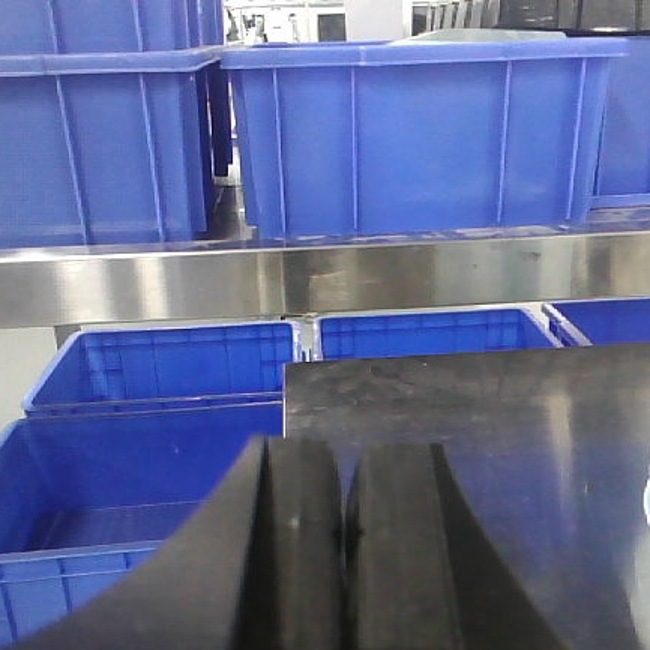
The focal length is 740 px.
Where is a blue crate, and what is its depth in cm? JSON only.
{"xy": [367, 135], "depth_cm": 65.1}
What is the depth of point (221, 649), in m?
0.064
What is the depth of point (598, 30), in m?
0.726
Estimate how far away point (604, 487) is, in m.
0.458
